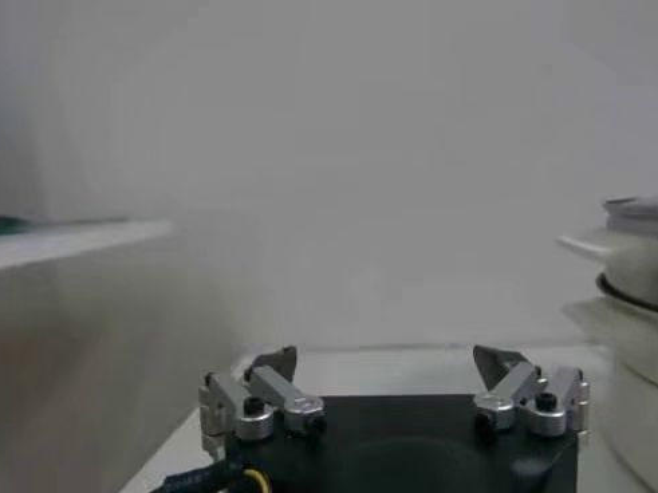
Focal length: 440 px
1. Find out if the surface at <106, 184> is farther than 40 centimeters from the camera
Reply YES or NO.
YES
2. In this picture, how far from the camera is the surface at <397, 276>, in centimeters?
about 64.8 centimeters
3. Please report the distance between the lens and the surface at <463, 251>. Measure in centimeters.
about 63.1 centimeters
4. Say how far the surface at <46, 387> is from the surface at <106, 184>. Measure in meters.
about 0.349 meters
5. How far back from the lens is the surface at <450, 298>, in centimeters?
about 64.1 centimeters
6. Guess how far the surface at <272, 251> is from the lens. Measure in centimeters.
about 66.9 centimeters
